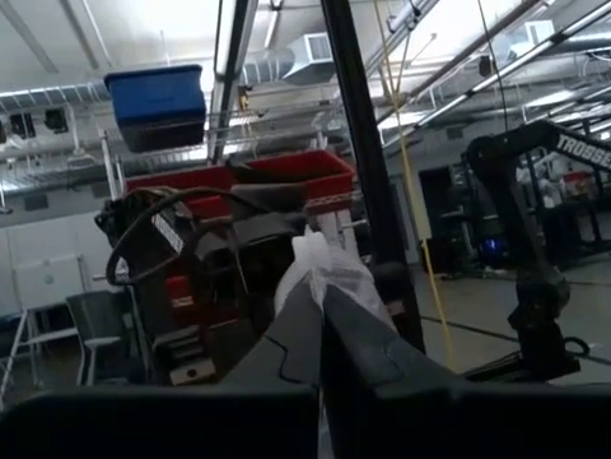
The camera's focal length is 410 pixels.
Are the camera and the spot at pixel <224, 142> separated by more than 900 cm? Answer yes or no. No
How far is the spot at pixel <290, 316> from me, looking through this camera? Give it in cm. Roughly 8.1 cm
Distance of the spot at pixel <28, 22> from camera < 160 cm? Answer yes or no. No
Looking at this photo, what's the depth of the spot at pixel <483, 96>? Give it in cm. Roughly 525.8 cm
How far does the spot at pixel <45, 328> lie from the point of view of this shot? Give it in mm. Roughly 4148 mm
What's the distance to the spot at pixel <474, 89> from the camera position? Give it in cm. Roughly 503.0 cm
